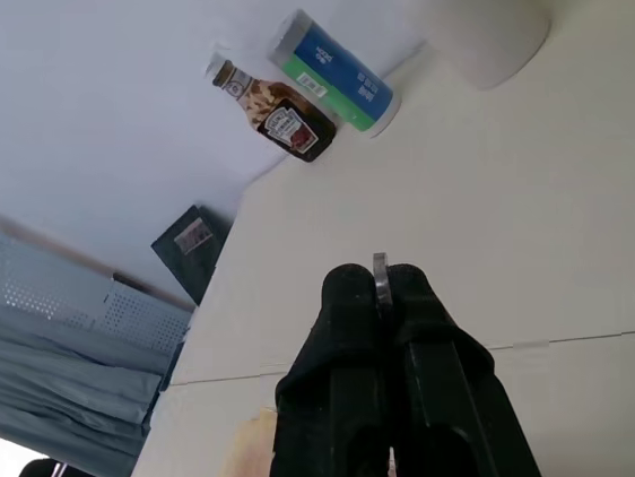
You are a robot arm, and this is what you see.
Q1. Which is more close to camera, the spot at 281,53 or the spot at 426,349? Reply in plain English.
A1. Out of the spot at 281,53 and the spot at 426,349, closest to the camera is the spot at 426,349.

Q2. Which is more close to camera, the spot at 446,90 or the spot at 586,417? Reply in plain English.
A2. Out of the spot at 446,90 and the spot at 586,417, closest to the camera is the spot at 586,417.

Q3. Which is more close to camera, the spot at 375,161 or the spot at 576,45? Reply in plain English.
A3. Out of the spot at 375,161 and the spot at 576,45, closest to the camera is the spot at 576,45.

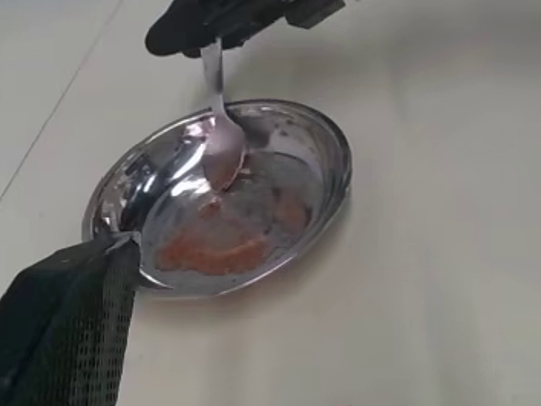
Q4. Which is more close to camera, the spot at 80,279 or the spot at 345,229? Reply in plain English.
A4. Out of the spot at 80,279 and the spot at 345,229, closest to the camera is the spot at 80,279.

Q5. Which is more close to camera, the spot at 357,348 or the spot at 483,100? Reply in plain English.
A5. Out of the spot at 357,348 and the spot at 483,100, closest to the camera is the spot at 357,348.

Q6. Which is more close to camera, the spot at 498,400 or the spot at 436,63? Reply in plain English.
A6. Out of the spot at 498,400 and the spot at 436,63, closest to the camera is the spot at 498,400.

